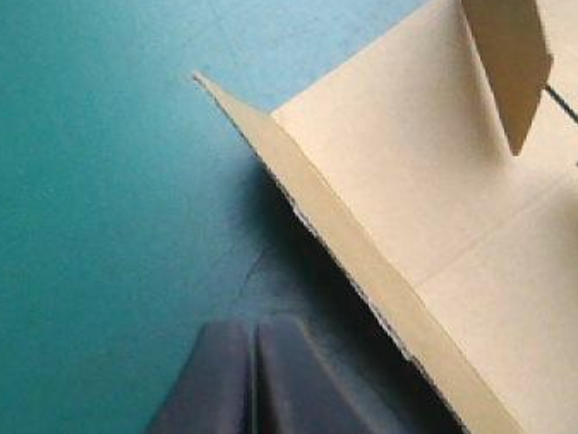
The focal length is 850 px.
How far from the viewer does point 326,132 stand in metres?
0.379

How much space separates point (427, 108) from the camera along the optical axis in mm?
380

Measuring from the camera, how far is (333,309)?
1.196 ft

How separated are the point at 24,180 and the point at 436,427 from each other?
20.8 cm

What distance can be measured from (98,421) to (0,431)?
0.136ft

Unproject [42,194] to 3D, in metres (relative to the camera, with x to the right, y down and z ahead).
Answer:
(-0.112, -0.010, 0.381)

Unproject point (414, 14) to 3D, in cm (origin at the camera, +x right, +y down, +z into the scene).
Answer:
(5.8, -9.4, 39.2)

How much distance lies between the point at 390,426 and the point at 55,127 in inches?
7.80

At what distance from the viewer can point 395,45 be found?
0.388 metres

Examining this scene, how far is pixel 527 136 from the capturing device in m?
0.376

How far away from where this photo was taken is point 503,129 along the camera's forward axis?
0.377 m

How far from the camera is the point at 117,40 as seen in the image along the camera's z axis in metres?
0.398

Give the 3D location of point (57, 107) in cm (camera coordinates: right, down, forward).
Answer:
(-10.9, -5.2, 39.1)

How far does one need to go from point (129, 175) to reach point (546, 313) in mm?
188

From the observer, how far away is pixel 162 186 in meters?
0.380

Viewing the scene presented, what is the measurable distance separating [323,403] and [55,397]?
0.956ft

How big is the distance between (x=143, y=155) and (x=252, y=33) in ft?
0.256

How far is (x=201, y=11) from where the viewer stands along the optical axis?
400mm
